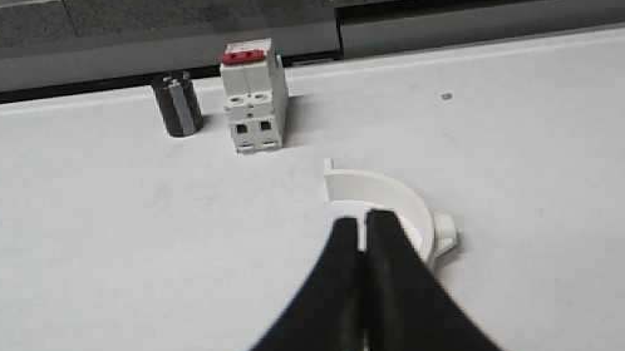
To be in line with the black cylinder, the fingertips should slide 14.8 centimetres left.
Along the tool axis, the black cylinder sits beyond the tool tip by 34.5 centimetres.
